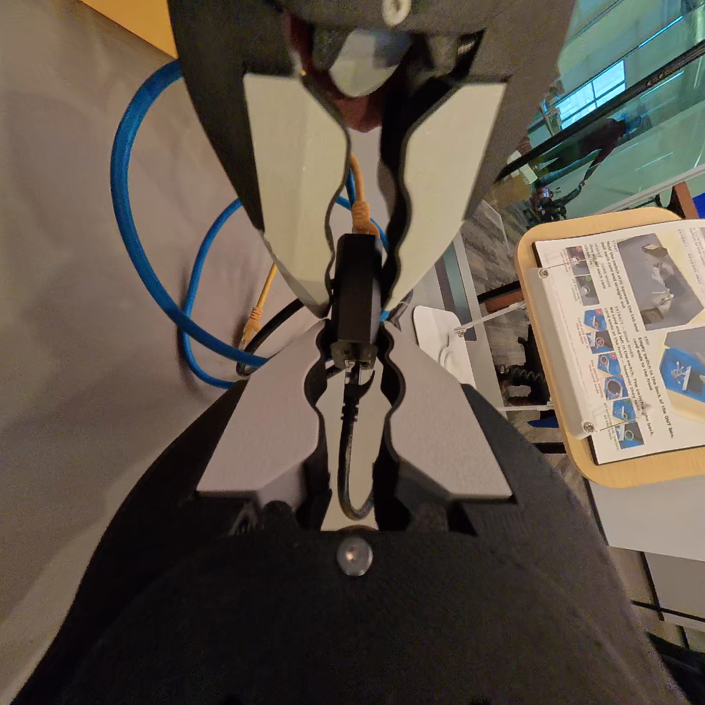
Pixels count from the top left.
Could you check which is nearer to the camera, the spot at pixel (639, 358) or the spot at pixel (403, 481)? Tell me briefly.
The spot at pixel (403, 481) is nearer the lens.
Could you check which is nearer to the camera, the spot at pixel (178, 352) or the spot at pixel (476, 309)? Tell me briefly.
The spot at pixel (178, 352) is nearer the lens.
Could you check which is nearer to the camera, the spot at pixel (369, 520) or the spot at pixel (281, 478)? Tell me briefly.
The spot at pixel (281, 478) is nearer the lens.
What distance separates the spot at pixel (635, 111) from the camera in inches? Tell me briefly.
Maybe 173.9 in.
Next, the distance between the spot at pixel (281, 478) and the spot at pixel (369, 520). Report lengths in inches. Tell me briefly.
Estimated: 11.3 in.
